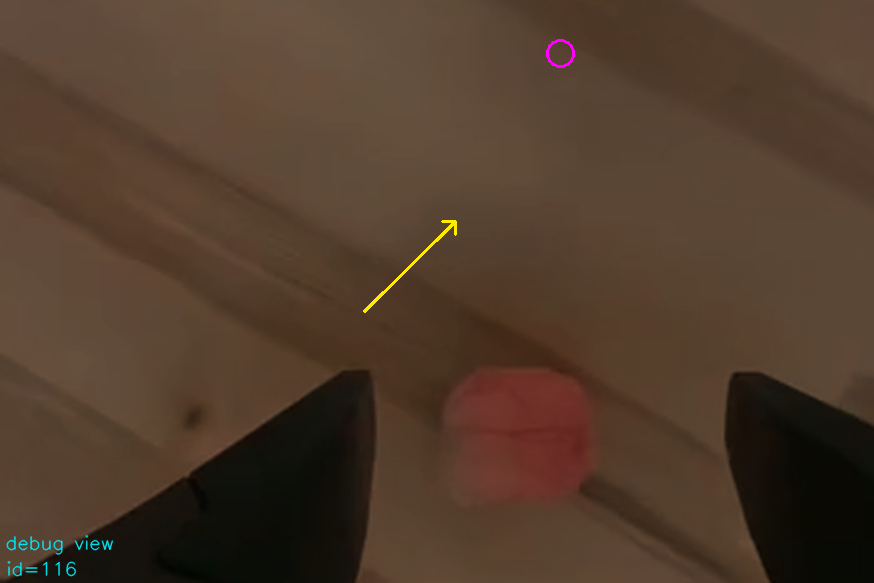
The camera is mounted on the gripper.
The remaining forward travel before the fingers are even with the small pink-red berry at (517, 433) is 0.03 metres.
